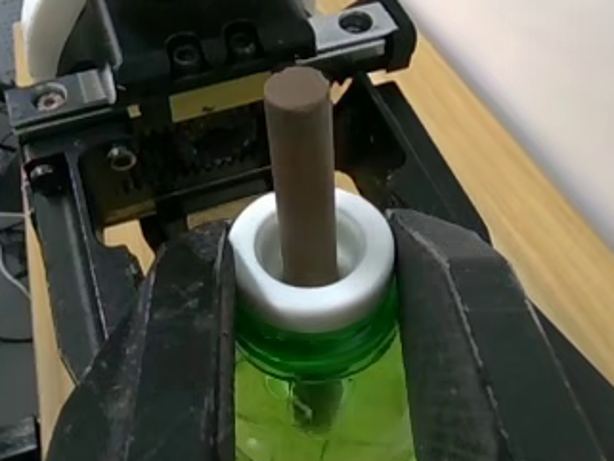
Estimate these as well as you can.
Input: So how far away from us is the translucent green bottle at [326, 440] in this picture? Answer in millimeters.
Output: The depth is 106 mm.
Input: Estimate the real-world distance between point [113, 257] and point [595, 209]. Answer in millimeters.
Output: About 376 mm, straight-line.
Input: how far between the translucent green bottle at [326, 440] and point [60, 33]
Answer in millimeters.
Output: That's roughly 95 mm.
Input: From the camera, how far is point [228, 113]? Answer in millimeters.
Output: I'd say 146 mm.
